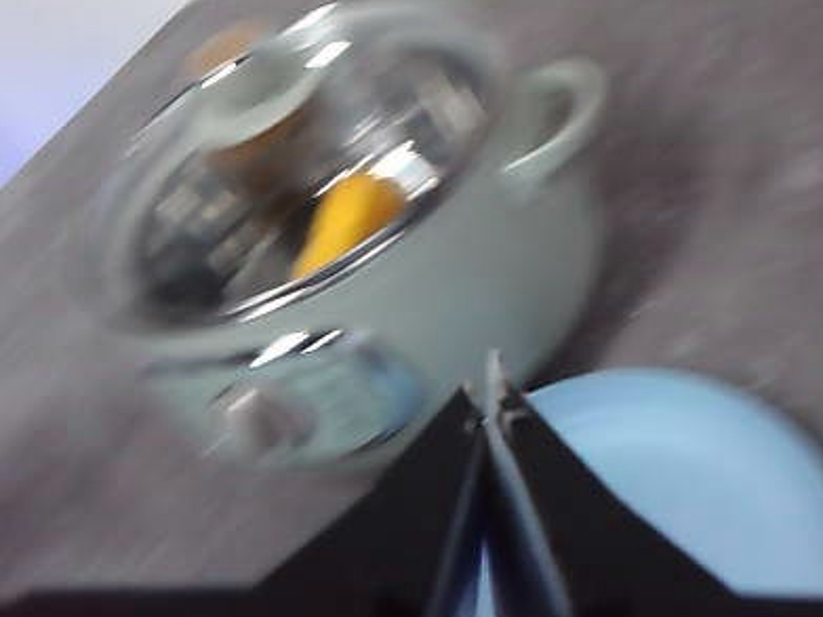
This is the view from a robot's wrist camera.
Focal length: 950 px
To touch the plate at 704,491, the robot must shift its gripper 9.0 cm right, 17.3 cm down and 21.1 cm forward.
